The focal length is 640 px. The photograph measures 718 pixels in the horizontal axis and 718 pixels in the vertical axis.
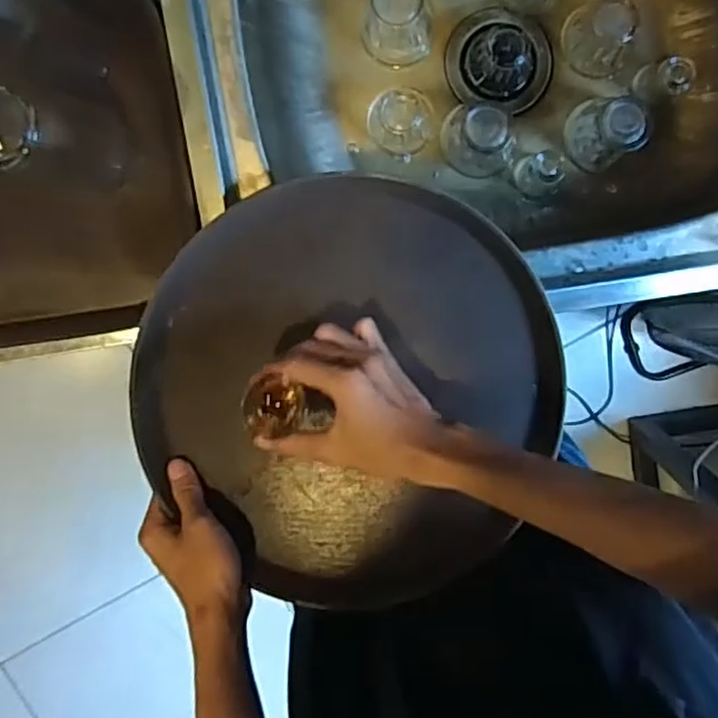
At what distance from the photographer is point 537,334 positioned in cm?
52.2

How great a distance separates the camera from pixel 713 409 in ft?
4.243

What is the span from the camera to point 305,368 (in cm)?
45.1

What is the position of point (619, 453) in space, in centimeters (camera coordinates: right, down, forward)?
(56.0, 19.7, 134.7)

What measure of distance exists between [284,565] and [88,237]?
33.5 centimetres

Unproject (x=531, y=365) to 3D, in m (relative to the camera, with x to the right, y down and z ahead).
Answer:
(0.146, 0.004, 0.528)

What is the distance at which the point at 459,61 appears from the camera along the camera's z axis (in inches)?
24.46

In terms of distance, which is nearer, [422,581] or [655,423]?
[422,581]

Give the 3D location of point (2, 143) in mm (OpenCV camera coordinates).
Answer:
(-234, -145, 438)

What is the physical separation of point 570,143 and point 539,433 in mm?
301

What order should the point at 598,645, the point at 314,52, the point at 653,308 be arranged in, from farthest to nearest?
the point at 653,308 → the point at 314,52 → the point at 598,645

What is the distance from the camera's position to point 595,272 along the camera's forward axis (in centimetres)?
53.0

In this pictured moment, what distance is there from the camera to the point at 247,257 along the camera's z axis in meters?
0.538

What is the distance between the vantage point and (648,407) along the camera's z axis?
4.302 ft

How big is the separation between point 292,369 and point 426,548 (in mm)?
276

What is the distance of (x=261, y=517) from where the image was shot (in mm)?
562

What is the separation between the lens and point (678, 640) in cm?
42.5

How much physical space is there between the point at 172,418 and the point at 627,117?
0.480m

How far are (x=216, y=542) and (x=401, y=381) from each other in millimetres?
186

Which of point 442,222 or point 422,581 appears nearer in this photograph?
point 442,222

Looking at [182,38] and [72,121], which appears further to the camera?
[72,121]

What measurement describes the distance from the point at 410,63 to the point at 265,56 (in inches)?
6.04

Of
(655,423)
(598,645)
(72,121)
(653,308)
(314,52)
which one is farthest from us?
(655,423)
